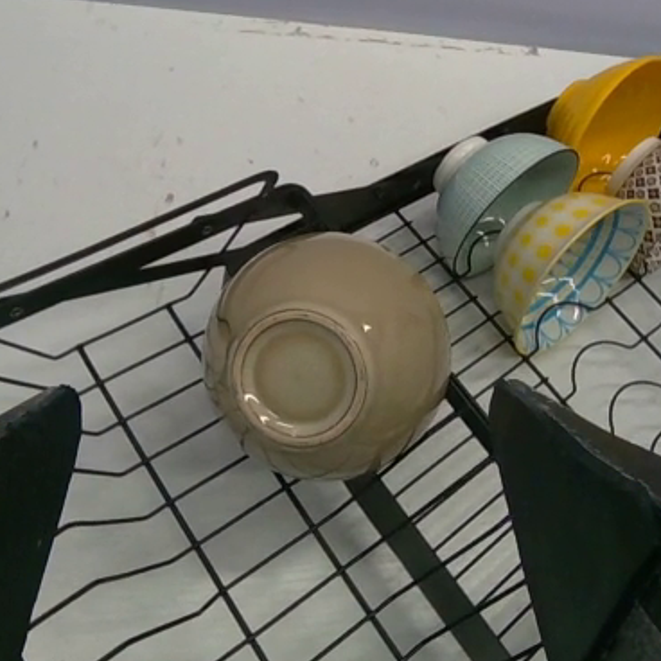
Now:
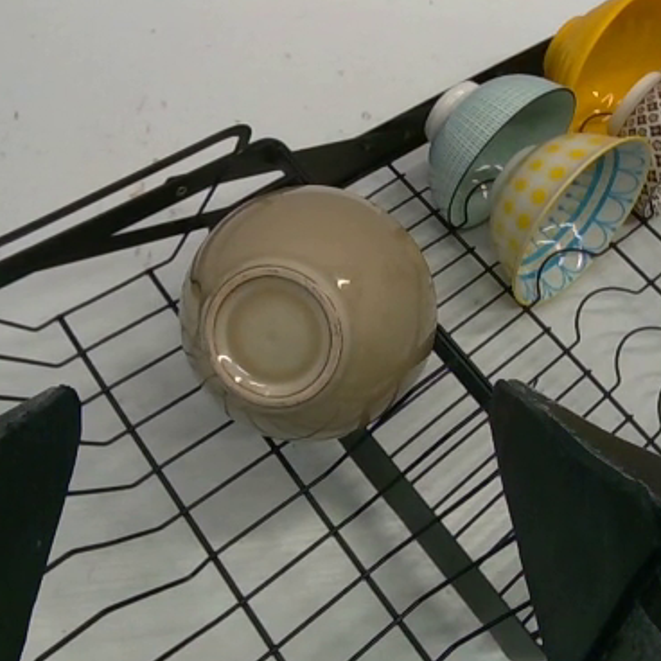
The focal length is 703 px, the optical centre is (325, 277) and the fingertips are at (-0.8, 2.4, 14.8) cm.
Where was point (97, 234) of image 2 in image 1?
[125, 268]
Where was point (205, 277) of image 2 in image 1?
[234, 317]
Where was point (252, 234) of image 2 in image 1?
[280, 278]
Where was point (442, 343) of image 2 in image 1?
[454, 390]
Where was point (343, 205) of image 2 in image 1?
[367, 253]
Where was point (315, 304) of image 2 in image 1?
[342, 348]
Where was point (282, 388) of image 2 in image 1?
[306, 429]
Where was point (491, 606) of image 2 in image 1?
[489, 652]
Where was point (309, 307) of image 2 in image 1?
[335, 351]
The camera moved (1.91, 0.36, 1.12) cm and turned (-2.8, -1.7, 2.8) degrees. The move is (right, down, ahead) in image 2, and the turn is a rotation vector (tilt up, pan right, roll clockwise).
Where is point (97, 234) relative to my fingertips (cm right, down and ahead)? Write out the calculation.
In image 1: (125, 268)
Lens distortion: small
Corrected for the turn = (125, 268) rotated by (2.8, 1.7, -2.8) degrees = (146, 243)
Shift in x = 146 − 97 = 49 px
Pixels from centre = 146 − 325 = -179 px
Depth = (focal length × move right − pixels from centre × move ahead) ÷ shift = (703 × 1.91 − (-179) × 1.12) ÷ 49 = (1342.73 − (-200.48)) ÷ 49 = 1543.21 ÷ 49 = 31.5 cm
Right of the camera = (x − centre x) × depth ÷ focal length = (97 − 325) × 31.5 ÷ 703 = -10.2 cm
Down from the camera = (y − centre y) × depth ÷ focal length = (234 − 277) × 31.5 ÷ 703 = -1.9 cm
From the fingertips = (right, down, depth) − fingertips = (-10.2, -1.9, 31.5) − (-0.8, 2.4, 14.8) = (-9.4, -4.3, 16.7) cm
Would the fingertips close on that exact spot? no
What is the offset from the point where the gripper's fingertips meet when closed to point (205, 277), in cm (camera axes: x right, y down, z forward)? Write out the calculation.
In image 1: (234, 317)
Lens distortion: small
Corrected for the turn = (234, 317) rotated by (2.8, 1.7, -2.8) degrees = (256, 286)
Shift in x = 256 − 205 = 51 px
Pixels from centre = 256 − 325 = -69 px
Depth = (focal length × move right − pixels from centre × move ahead) ÷ shift = (703 × 1.91 − (-69) × 1.12) ÷ 51 = (1342.73 − (-77.28)) ÷ 51 = 1420.01 ÷ 51 = 27.8 cm
Right of the camera = (x − centre x) × depth ÷ focal length = (205 − 325) × 27.8 ÷ 703 = -4.7 cm
Down from the camera = (y − centre y) × depth ÷ focal length = (277 − 277) × 27.8 ÷ 703 = 0.0 cm
From the fingertips = (right, down, depth) − fingertips = (-4.7, 0.0, 27.8) − (-0.8, 2.4, 14.8) = (-3.9, -2.4, 13.0) cm
Would the fingertips close on that exact spot? no
